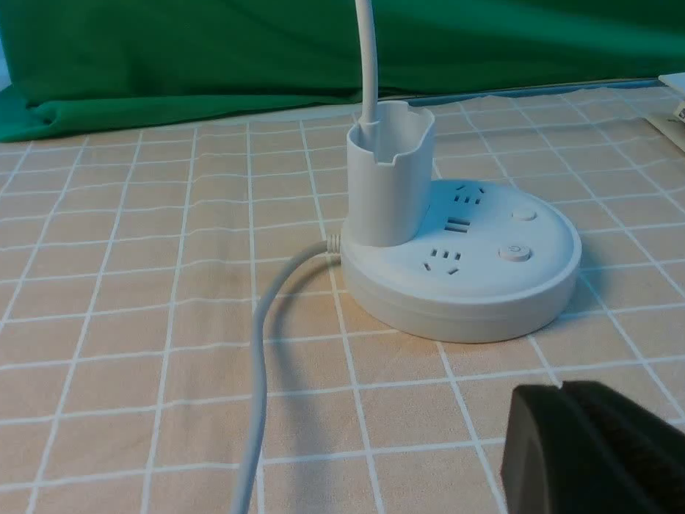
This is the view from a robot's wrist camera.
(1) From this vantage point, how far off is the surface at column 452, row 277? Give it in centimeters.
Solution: 34.0 cm
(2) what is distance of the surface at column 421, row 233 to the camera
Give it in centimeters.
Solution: 37.4 cm
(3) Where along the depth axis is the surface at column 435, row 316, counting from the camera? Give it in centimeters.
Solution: 33.9 cm
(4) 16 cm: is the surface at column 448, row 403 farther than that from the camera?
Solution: yes
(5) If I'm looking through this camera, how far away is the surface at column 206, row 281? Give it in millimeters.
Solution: 400 mm
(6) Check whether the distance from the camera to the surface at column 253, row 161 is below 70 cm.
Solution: yes
